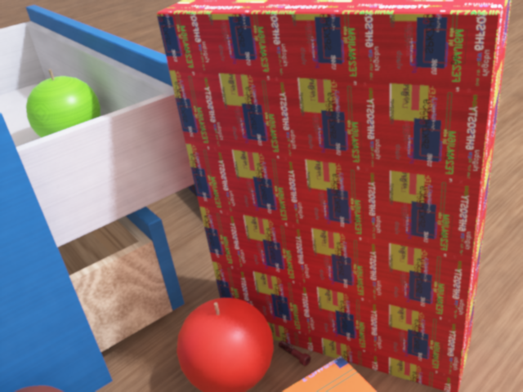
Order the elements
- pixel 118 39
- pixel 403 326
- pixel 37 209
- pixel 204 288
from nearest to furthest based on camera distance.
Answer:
pixel 37 209, pixel 403 326, pixel 118 39, pixel 204 288

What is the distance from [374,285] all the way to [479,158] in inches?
4.83

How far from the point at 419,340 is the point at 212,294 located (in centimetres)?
20.9

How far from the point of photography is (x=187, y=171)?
0.435 m

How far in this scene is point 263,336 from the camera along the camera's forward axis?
39.4 centimetres

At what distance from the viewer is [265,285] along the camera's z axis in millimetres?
423

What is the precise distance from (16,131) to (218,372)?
1.197 ft

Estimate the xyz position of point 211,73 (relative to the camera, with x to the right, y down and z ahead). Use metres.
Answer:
(-0.032, -0.077, 0.337)

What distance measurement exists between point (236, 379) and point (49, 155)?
202 mm

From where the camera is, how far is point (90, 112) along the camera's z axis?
20.12 inches

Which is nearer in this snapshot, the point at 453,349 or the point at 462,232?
the point at 462,232

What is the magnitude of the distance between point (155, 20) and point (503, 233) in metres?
1.202

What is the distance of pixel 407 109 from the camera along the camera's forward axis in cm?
29.0

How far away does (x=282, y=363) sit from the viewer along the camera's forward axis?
0.434m

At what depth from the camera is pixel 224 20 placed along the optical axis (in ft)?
1.025

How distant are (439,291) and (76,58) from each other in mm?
431

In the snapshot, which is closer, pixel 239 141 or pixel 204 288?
pixel 239 141

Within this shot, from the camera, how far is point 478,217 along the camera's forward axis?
315mm

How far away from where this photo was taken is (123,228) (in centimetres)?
46.6

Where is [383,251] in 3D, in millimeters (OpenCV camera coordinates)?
(79, 36, 350)

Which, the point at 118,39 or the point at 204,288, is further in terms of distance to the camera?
the point at 204,288

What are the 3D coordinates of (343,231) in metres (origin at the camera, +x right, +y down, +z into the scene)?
(0.054, 0.024, 0.356)

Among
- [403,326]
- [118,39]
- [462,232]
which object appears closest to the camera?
[462,232]
